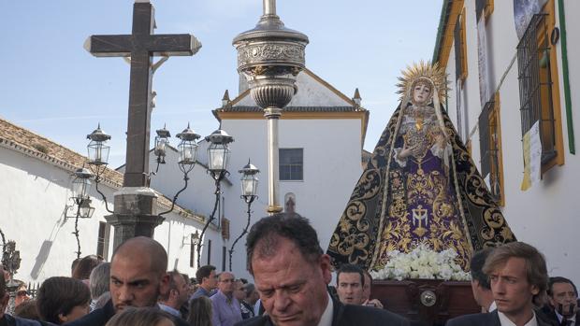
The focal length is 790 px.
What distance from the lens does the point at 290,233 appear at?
2.58 metres

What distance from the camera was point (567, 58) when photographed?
785 cm

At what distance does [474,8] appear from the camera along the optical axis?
15.2 meters

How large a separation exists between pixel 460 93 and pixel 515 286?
14965 millimetres

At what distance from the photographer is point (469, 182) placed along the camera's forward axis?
7551 mm

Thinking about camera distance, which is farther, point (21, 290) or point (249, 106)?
point (249, 106)

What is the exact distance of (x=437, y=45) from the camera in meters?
21.5

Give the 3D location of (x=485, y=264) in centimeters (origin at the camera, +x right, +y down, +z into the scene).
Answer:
(97, 51, 390)

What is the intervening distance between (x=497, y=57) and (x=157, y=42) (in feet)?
23.4

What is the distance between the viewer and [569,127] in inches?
304

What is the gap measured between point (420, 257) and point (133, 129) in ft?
8.94

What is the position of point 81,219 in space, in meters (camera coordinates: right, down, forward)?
(-5.51, 1.51, 20.86)

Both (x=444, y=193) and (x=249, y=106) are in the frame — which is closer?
(x=444, y=193)

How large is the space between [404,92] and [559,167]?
1924 millimetres

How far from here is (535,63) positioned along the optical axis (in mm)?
9055

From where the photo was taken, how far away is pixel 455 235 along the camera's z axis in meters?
7.30

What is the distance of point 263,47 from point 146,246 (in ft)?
8.79

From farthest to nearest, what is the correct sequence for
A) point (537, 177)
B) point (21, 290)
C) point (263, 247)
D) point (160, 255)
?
point (537, 177), point (21, 290), point (160, 255), point (263, 247)

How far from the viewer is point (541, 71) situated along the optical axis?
903 cm

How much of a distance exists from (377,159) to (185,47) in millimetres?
2196

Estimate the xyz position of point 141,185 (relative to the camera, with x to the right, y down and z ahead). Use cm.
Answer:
(-124, 19, 657)

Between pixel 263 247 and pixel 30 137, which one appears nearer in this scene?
pixel 263 247

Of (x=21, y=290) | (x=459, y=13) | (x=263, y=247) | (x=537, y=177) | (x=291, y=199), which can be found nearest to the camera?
(x=263, y=247)
